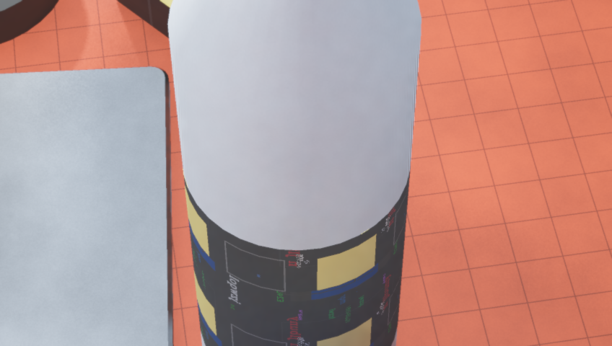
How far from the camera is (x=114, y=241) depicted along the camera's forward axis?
77.7 cm

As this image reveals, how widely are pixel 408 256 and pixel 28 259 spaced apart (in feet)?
0.59

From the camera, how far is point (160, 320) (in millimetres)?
751

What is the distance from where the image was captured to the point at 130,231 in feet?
2.56

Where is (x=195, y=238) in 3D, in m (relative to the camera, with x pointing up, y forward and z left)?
(-0.026, 0.642, 0.043)

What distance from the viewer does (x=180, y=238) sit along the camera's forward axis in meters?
0.79

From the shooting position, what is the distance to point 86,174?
80.1 cm

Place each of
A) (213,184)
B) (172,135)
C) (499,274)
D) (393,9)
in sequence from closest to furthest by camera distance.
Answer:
1. (393,9)
2. (213,184)
3. (499,274)
4. (172,135)

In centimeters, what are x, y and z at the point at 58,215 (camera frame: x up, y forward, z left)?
(-2.1, 78.6, 11.9)

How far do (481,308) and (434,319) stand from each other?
0.02 metres

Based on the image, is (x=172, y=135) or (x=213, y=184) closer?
(x=213, y=184)

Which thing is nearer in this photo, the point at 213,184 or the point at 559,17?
the point at 213,184

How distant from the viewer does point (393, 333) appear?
707 mm

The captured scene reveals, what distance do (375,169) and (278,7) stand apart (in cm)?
8.3

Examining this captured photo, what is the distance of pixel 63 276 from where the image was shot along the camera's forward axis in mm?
766

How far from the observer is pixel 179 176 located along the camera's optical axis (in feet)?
2.68

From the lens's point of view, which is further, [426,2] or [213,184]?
[426,2]

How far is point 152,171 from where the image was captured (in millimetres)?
802

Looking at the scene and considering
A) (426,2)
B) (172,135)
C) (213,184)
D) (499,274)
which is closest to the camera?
(213,184)

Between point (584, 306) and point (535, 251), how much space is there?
37 mm

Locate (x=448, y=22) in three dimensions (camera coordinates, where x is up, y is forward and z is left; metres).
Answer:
(0.081, 0.876, -0.076)

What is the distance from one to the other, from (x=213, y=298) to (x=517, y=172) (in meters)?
0.22

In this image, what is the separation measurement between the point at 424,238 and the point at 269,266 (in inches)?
7.59
